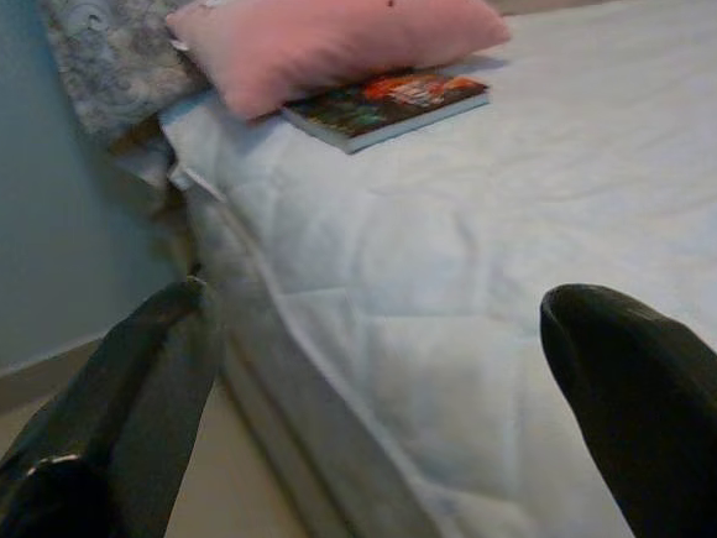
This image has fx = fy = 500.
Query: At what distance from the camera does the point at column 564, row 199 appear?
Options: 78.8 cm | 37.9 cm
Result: 37.9 cm
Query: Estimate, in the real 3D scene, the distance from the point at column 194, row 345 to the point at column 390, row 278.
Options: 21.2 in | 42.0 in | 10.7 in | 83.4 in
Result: 10.7 in
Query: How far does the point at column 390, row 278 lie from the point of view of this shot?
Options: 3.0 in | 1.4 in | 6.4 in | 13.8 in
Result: 13.8 in
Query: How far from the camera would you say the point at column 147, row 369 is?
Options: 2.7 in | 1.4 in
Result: 2.7 in
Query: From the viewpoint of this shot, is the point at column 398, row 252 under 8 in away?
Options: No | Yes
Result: No
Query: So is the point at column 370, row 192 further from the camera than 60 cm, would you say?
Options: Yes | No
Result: No
